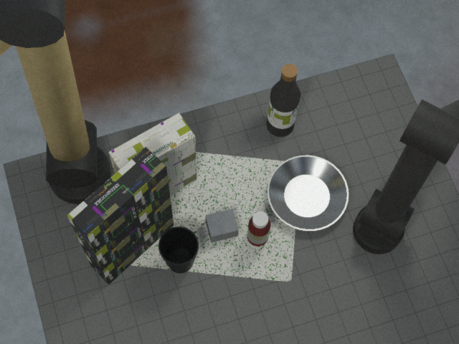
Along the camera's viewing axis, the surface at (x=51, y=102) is 1.33 m out.
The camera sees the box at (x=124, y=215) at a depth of 1.41 m.
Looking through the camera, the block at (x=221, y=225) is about 1.64 m away.
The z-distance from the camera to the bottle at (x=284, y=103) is 1.62 m.
